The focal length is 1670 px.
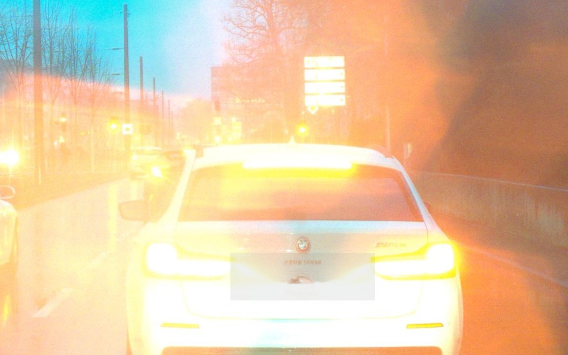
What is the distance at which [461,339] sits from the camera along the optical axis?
820cm

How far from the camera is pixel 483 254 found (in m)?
8.23

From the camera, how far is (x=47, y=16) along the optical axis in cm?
5171

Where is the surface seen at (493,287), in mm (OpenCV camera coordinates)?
(1033, 540, 8290)

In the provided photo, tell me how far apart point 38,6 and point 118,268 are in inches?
1750

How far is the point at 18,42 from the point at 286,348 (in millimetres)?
34605

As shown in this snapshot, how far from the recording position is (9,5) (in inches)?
1649

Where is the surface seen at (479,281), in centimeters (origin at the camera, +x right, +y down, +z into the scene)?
(96, 51, 821)

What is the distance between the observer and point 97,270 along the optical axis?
8.24m

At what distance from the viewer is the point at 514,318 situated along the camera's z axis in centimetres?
818

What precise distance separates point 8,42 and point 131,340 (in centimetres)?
3444

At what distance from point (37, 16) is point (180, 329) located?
44588 millimetres

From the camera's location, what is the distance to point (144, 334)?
8.29 metres

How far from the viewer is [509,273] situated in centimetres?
820

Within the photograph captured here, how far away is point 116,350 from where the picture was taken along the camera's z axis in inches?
318

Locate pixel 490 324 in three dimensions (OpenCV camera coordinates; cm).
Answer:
(101, 71, 818)

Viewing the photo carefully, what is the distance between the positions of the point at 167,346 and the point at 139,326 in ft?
1.21

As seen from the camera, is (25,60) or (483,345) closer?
(483,345)

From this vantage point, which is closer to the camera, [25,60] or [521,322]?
[521,322]

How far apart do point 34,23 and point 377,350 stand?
44.9 metres
